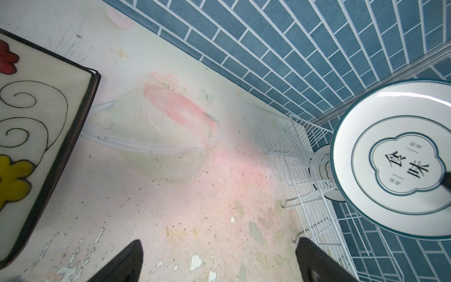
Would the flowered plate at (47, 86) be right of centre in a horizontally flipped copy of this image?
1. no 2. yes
2
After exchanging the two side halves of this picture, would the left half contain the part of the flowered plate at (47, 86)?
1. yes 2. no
2
